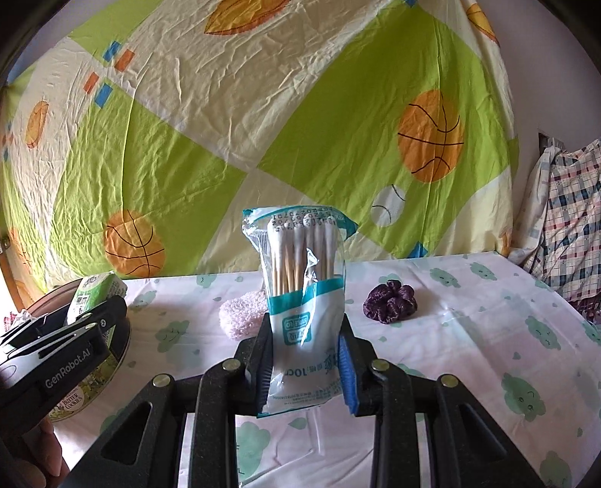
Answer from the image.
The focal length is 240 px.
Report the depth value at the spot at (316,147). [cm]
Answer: 33.0cm.
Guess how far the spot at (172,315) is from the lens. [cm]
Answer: 29.3cm.
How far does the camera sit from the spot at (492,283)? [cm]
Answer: 28.0cm.
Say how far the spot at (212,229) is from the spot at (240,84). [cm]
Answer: 23.6cm.
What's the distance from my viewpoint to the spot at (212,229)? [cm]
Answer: 36.9cm.
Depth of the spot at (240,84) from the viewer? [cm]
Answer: 27.1cm.
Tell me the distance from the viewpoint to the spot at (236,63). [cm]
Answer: 25.6cm.
